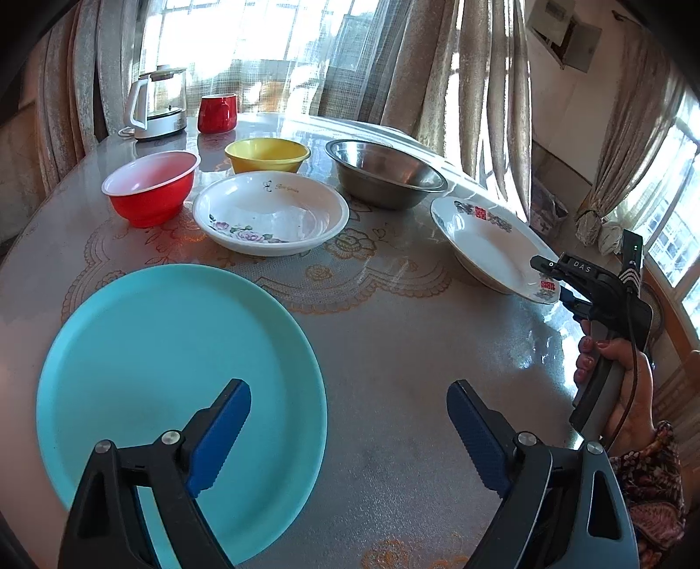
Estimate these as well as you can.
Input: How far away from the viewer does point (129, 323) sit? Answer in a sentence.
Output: I'd estimate 14.4 centimeters.
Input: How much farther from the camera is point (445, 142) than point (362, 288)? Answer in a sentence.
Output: Point (445, 142) is farther by 59.8 centimeters.
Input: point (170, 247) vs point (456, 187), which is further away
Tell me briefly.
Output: Point (456, 187), by depth.
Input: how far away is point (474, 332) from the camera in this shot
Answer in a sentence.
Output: It's 22.1 centimeters away.
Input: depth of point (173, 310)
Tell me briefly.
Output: Roughly 16.2 centimeters.
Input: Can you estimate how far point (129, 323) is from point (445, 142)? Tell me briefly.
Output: Around 105.7 centimeters.
